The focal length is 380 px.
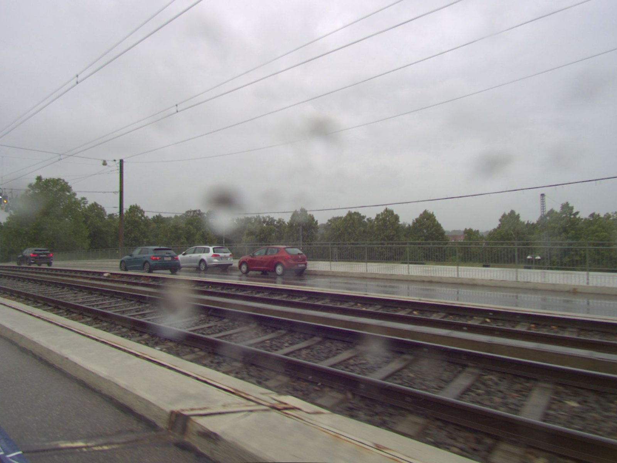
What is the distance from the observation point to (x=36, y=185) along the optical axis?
209ft

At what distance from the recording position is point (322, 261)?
24.6m

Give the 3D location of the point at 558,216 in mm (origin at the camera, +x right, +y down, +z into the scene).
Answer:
(45434, -2619, 72885)

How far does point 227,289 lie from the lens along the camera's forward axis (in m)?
11.6

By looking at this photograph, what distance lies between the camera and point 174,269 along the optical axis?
18533 mm

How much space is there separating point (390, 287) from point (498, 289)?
423 cm

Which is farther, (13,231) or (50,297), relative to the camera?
(13,231)

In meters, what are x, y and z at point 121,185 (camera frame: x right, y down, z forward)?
(-21.66, -5.18, 43.24)

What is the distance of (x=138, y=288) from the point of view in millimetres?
11810

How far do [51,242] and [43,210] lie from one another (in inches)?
263

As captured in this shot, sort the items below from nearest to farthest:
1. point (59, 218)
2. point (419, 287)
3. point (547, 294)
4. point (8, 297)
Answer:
point (8, 297) < point (547, 294) < point (419, 287) < point (59, 218)

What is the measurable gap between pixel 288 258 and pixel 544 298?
1018 centimetres

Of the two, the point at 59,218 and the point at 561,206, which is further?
the point at 561,206

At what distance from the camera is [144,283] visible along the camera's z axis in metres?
13.6

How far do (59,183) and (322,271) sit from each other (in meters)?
64.0

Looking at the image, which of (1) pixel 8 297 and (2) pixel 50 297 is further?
(2) pixel 50 297

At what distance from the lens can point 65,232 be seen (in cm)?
6198

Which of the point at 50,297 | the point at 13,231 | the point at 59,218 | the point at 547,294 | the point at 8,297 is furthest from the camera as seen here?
the point at 59,218

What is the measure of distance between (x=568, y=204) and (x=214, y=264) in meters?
73.5

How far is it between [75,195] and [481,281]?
245ft

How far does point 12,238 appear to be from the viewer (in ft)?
199

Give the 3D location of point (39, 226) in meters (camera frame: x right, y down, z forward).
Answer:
(-44.23, -0.78, 60.71)

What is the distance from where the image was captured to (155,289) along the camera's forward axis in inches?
431
